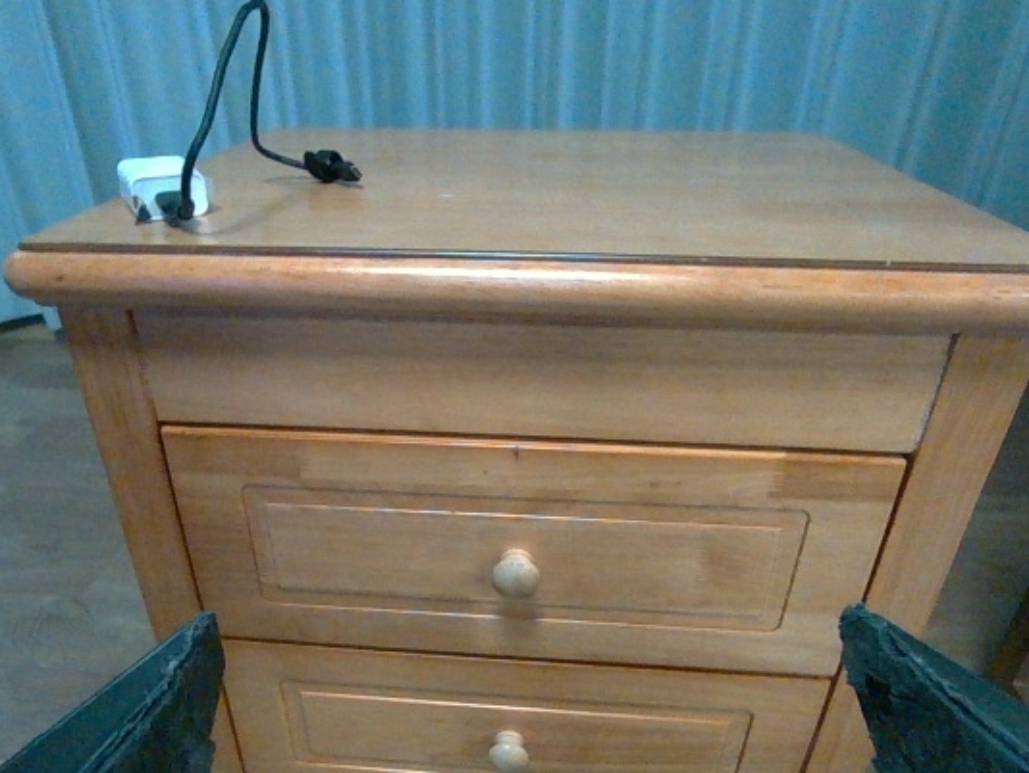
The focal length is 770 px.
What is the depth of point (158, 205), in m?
0.378
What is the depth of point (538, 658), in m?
0.459
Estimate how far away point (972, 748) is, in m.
0.076
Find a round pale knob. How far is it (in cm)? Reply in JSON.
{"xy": [513, 571], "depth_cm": 40.0}
